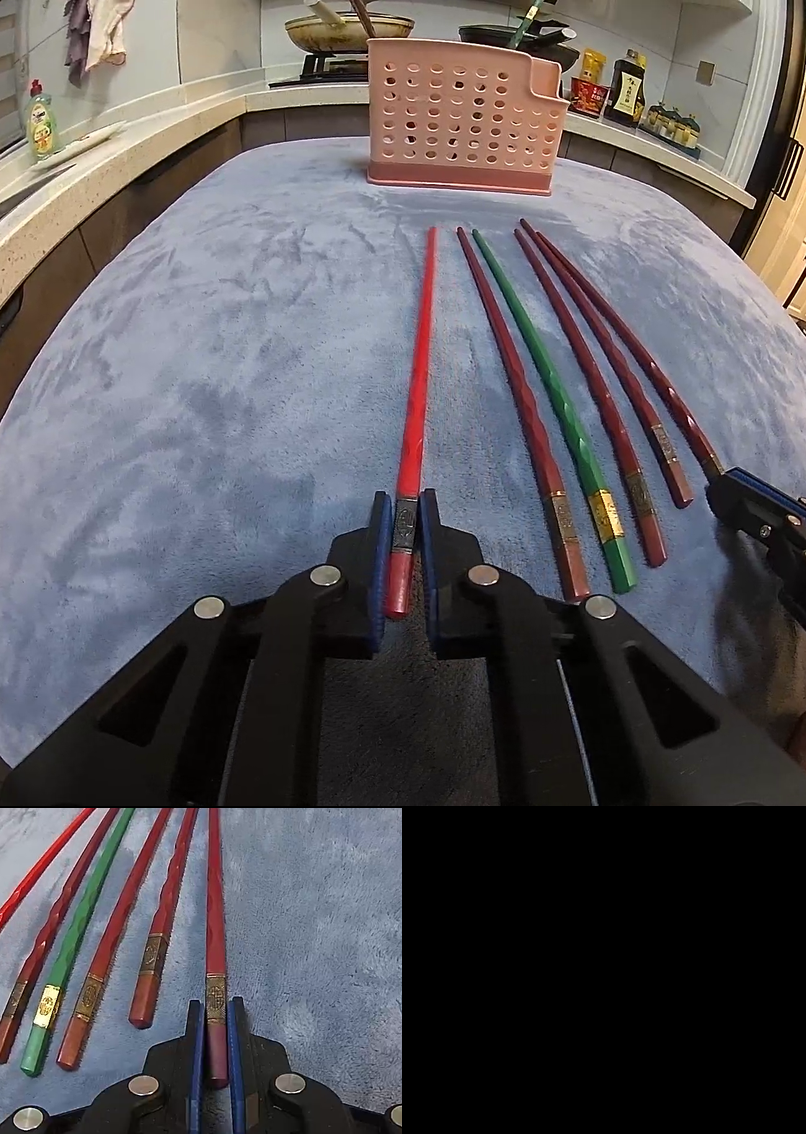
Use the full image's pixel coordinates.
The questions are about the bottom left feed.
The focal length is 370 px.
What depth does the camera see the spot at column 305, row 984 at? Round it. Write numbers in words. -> Thirteen centimetres.
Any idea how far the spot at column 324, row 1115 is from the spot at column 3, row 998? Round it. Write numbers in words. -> Fifteen centimetres.
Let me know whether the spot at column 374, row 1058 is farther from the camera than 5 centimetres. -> Yes.
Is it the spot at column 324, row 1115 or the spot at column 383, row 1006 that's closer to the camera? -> The spot at column 324, row 1115.
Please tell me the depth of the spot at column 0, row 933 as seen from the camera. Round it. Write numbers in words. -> Nineteen centimetres.
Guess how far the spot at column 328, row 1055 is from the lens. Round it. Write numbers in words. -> Eleven centimetres.
